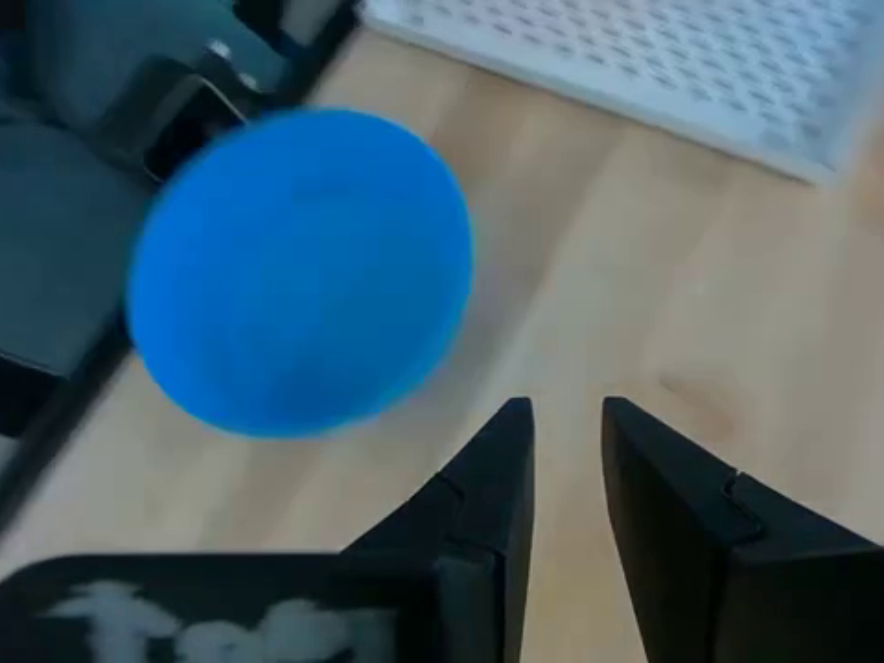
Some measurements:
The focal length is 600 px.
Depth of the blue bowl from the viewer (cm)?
Approximately 24.6 centimeters.
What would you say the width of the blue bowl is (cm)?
Approximately 11.6 centimeters.
